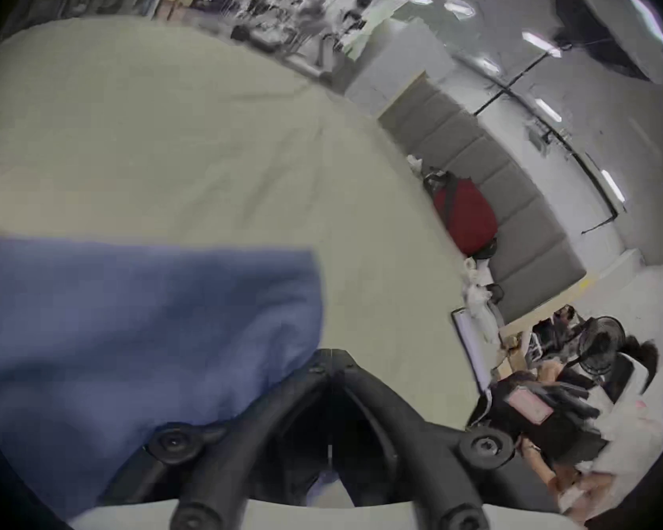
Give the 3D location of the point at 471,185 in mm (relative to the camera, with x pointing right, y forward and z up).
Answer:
(463, 621, 260)

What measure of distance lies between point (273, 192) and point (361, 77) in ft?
10.201

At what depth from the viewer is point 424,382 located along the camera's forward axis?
0.754 ft

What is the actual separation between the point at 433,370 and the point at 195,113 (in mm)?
438

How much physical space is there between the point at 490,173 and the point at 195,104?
873mm

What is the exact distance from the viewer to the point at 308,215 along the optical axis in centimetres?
24.2

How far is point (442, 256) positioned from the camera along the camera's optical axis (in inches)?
19.05

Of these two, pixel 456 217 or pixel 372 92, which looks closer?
pixel 456 217

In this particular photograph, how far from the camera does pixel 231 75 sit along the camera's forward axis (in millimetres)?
312

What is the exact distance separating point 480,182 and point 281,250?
0.811 m

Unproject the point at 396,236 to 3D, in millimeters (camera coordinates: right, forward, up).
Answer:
(110, 367, 47)

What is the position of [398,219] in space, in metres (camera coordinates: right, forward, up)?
(0.128, 0.414, 0.088)

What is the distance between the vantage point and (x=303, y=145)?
323 millimetres

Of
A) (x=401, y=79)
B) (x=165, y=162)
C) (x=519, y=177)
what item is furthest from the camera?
(x=401, y=79)

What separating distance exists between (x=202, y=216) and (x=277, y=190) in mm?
95

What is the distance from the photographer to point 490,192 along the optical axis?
64.5 centimetres

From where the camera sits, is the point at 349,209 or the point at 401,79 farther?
the point at 401,79

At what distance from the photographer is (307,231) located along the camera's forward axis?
229 mm

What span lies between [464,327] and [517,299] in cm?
45.6

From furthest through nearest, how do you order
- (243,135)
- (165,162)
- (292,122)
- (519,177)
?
(519,177)
(292,122)
(243,135)
(165,162)

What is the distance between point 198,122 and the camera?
197mm

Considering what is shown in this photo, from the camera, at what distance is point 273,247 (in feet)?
0.599

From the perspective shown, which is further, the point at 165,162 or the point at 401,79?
the point at 401,79
